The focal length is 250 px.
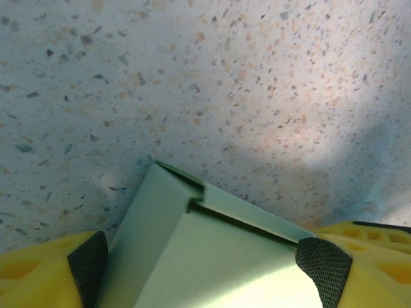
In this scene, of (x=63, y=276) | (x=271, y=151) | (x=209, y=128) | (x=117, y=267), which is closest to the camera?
(x=63, y=276)

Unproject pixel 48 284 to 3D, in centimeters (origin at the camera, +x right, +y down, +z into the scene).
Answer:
(-3.9, 3.2, 6.1)

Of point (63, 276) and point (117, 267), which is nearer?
point (63, 276)

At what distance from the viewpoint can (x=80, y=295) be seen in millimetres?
76

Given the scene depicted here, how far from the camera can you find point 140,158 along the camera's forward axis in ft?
0.328

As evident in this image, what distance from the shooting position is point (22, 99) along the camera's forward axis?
0.252 feet

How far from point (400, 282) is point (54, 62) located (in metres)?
0.117

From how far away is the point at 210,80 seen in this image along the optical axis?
0.104 metres

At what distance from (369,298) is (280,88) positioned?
9.0 centimetres

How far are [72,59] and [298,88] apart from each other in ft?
0.333

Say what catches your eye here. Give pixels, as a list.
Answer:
- box (193, 256)

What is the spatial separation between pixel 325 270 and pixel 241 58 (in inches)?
3.43

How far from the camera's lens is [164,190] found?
0.087 meters

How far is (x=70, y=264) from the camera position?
0.070m

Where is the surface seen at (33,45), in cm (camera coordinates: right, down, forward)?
(-5.2, -3.2, 7.4)

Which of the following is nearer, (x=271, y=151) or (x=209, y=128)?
(x=209, y=128)

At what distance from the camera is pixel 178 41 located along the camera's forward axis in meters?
0.093

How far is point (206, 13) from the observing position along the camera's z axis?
9.4 cm
